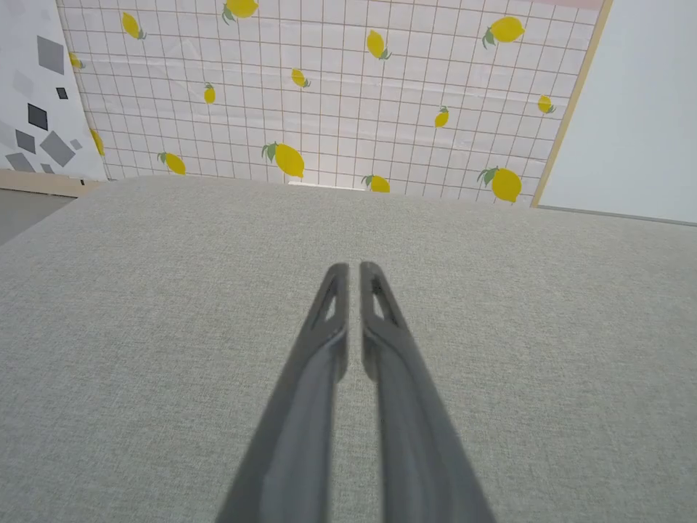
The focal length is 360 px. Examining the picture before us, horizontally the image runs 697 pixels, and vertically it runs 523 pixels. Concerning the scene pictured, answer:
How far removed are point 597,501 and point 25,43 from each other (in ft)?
4.40

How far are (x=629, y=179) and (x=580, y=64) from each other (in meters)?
0.49

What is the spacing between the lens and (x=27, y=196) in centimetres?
110.8

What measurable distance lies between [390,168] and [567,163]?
21.78 inches

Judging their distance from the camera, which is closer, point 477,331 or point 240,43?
point 477,331

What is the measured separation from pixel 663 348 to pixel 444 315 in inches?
6.41

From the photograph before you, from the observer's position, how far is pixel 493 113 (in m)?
0.83

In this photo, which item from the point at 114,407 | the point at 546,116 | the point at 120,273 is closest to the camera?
the point at 114,407

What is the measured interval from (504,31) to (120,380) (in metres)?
0.91

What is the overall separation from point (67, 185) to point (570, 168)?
1569 mm

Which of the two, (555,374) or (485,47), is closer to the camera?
(555,374)

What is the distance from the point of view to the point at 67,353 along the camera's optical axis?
22.5 cm

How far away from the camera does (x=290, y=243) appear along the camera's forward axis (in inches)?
13.16

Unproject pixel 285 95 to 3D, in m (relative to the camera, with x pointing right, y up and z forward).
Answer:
(-0.156, 0.413, 0.853)

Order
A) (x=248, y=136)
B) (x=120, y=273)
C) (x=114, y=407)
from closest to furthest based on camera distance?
(x=114, y=407), (x=120, y=273), (x=248, y=136)

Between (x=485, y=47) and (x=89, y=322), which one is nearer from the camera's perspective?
(x=89, y=322)

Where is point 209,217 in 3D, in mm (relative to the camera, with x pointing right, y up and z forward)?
(-148, 47, 370)

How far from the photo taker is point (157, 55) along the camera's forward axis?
2.709 feet

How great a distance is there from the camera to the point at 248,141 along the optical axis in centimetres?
93.1

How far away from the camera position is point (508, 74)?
78.3 cm

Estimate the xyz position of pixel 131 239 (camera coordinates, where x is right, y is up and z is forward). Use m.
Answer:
(-0.209, 0.022, 0.331)

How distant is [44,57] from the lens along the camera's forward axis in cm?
84.3

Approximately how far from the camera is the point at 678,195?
106.0 cm
